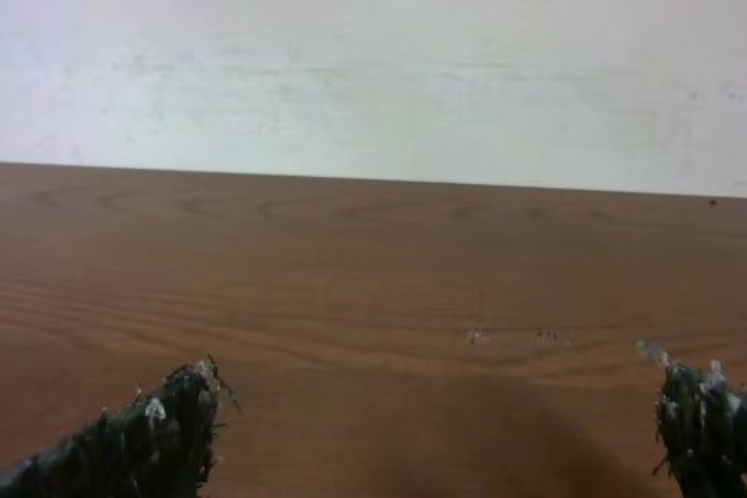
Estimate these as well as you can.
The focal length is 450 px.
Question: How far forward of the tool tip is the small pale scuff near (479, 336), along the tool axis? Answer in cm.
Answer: 22

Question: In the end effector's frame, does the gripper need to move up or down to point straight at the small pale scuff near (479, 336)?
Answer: down

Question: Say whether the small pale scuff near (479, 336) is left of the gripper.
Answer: Nope.

